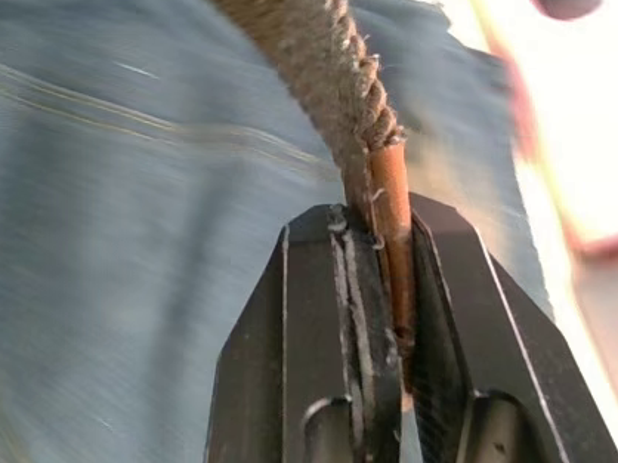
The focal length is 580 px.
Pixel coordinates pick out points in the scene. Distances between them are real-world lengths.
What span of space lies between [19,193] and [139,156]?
42 mm

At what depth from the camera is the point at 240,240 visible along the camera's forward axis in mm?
214

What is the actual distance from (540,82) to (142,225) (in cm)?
33.6

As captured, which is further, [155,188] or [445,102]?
[445,102]

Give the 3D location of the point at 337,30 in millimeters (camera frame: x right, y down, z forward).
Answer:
(4, -27, 78)

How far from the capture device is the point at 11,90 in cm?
17.5

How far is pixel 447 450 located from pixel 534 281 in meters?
0.324

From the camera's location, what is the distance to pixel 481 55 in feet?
1.362

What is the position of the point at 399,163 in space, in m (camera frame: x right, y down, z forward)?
(0.012, -0.009, 0.075)

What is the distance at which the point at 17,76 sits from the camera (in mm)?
177

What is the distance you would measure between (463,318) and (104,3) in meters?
0.190

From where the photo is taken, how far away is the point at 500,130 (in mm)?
393

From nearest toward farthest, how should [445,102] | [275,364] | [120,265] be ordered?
1. [275,364]
2. [120,265]
3. [445,102]

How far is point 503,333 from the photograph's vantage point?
0.063 metres

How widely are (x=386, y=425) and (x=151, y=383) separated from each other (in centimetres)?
12.9

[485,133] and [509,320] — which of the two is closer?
[509,320]

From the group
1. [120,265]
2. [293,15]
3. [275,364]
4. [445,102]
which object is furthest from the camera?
[445,102]

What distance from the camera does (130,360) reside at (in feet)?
0.577

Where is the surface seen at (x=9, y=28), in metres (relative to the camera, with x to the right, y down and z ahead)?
(-0.093, -0.063, 0.179)

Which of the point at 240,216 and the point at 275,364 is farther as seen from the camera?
the point at 240,216

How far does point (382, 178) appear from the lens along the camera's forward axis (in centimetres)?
7.4

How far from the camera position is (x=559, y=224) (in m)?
0.422

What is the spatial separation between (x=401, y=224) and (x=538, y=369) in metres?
0.024
